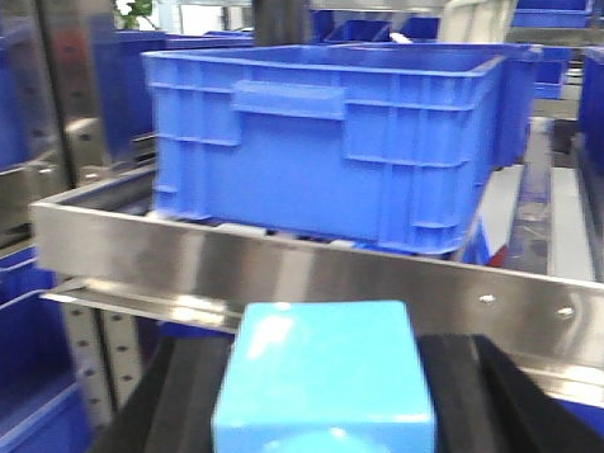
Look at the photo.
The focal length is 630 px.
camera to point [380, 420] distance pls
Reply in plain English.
The camera is separated from point [380, 420] by 8.6 cm.
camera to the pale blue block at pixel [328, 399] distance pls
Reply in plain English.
The camera is separated from the pale blue block at pixel [328, 399] by 8.9 cm.
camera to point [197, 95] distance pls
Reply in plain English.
The camera is separated from point [197, 95] by 59.7 cm.
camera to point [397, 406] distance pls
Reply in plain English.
The camera is separated from point [397, 406] by 8.8 cm.
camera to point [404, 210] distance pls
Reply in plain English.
The camera is separated from point [404, 210] by 58.3 cm.
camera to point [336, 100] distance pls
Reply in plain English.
The camera is separated from point [336, 100] by 57.1 cm.
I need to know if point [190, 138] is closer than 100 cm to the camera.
Yes
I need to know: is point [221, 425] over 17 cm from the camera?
No
